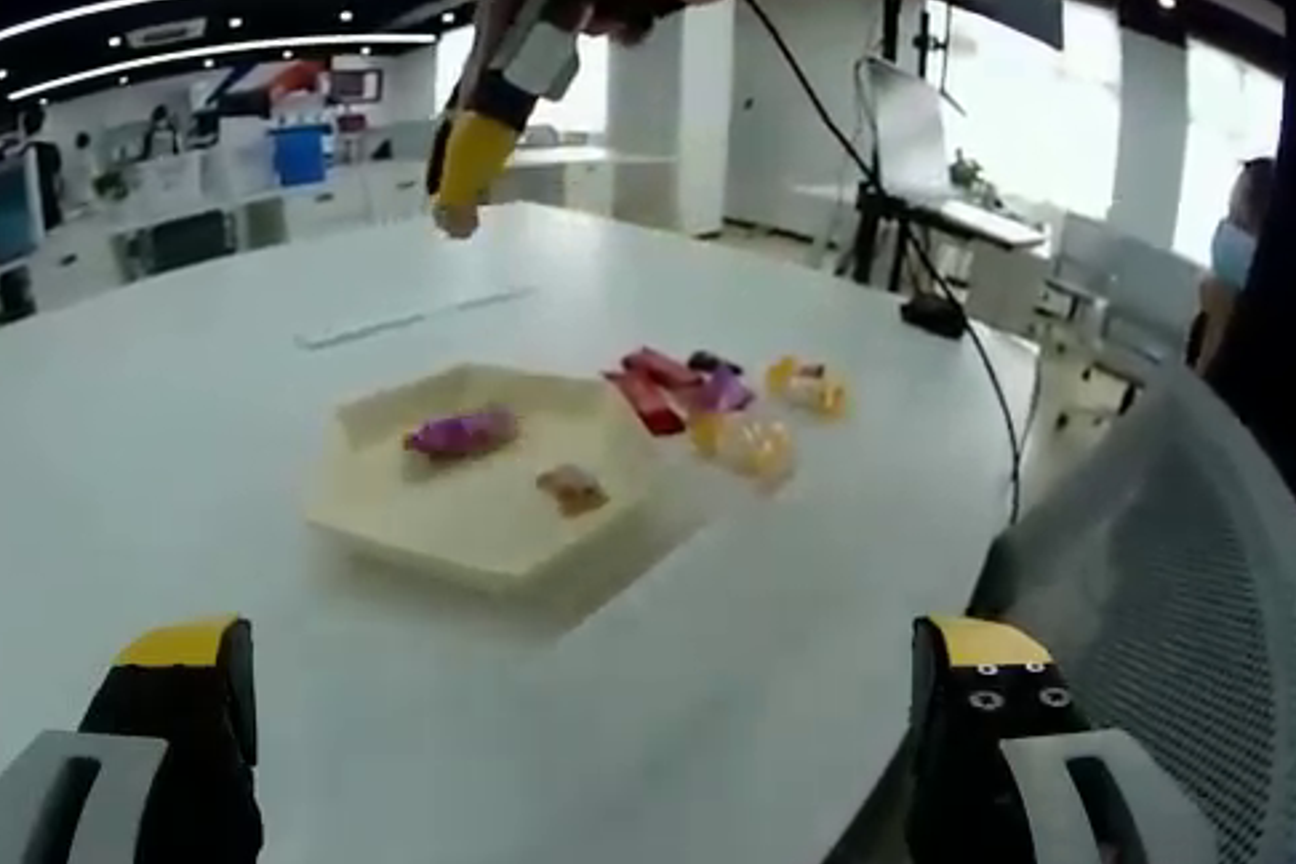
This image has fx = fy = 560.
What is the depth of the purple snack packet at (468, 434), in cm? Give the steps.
Actual size ≈ 7.8 cm
Edge pixels: (406, 448), (516, 425)
Apparent size = √((516 − 406)² + (448 − 425)²) = 112 px
Distance = focal length × actual size / apparent size = 560 × 7.8 / 112 = 39.0 cm
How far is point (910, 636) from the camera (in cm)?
22.7
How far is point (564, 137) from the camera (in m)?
4.925
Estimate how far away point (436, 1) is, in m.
4.986
